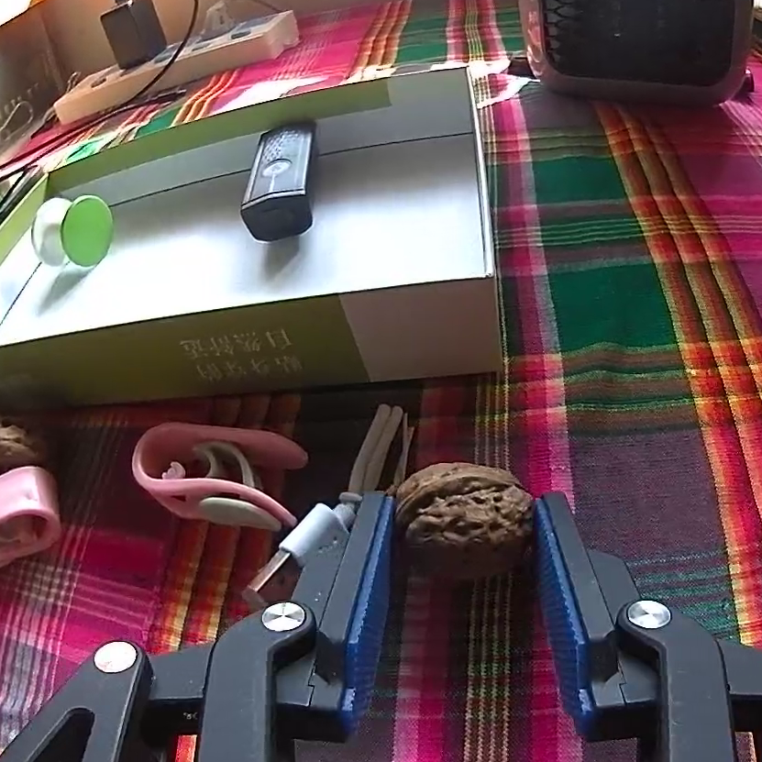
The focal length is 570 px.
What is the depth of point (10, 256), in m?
0.218
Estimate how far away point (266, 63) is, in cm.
39.2
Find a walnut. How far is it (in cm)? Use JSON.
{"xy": [464, 519], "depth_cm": 11.0}
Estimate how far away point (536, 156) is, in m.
0.236
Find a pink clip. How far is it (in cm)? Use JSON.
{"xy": [5, 519], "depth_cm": 12.2}
